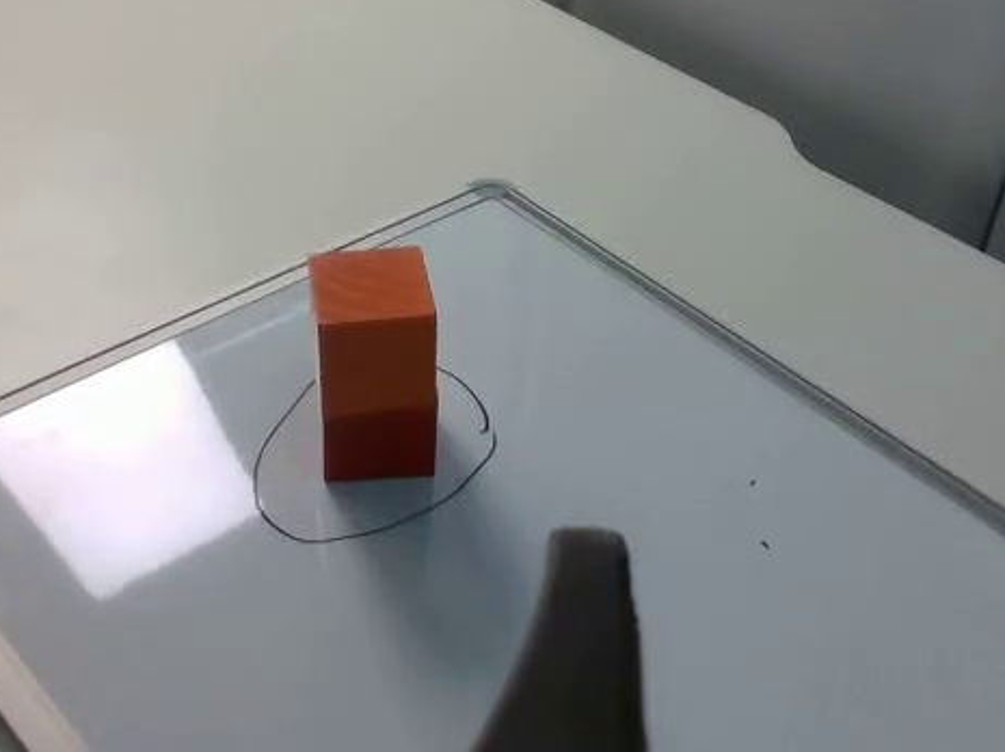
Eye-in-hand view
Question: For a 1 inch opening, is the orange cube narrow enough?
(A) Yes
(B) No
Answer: B

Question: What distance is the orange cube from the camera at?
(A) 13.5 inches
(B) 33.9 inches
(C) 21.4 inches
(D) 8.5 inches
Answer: C

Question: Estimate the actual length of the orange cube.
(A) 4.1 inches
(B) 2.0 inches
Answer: A

